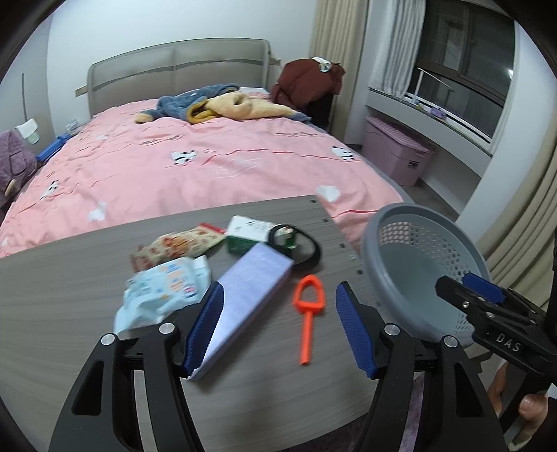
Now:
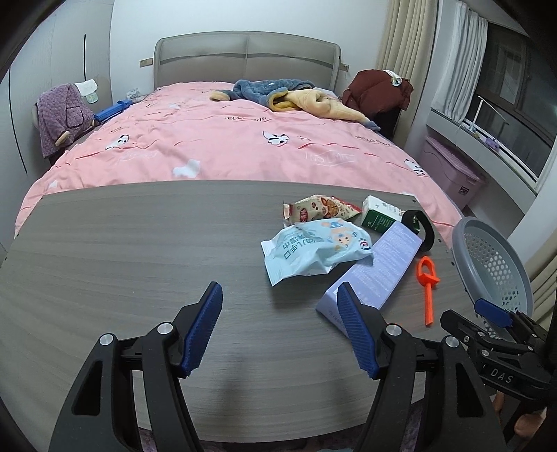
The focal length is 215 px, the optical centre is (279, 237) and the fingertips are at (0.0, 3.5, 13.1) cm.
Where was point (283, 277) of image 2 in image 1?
[120, 331]
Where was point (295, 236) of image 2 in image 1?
[130, 290]
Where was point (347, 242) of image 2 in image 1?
[178, 288]
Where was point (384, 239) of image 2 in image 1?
[231, 272]
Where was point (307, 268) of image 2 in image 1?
[135, 322]
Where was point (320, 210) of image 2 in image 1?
[162, 253]
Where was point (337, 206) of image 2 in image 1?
[189, 240]
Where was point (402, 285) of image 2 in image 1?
[263, 322]
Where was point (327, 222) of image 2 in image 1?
[166, 266]
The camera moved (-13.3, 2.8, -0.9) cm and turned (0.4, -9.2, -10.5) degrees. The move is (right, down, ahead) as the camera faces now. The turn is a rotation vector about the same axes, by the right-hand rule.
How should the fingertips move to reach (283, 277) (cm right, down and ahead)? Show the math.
Match in image 1: (120, 331)
Lens distortion: too large to triangulate
Depth by eye: about 16.7 cm
Right of the camera = (x - centre x) * depth / focal length = (283 - 279) * 16.7 / 215 = 0.3 cm
Down from the camera = (y - centre y) * depth / focal length = (277 - 237) * 16.7 / 215 = 3.1 cm
From the fingertips = (right, down, depth) - fingertips = (0.3, 3.1, 16.7) - (0.0, 3.5, 13.1) = (0.3, -0.4, 3.6) cm
Between the fingers? no
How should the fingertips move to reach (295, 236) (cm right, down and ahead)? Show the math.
Match in image 1: (130, 290)
Lens distortion: too large to triangulate
Depth by eye: about 19.4 cm
Right of the camera = (x - centre x) * depth / focal length = (295 - 279) * 19.4 / 215 = 1.4 cm
Down from the camera = (y - centre y) * depth / focal length = (236 - 237) * 19.4 / 215 = -0.1 cm
From the fingertips = (right, down, depth) - fingertips = (1.4, -0.1, 19.4) - (0.0, 3.5, 13.1) = (1.4, -3.6, 6.3) cm
Between the fingers? no
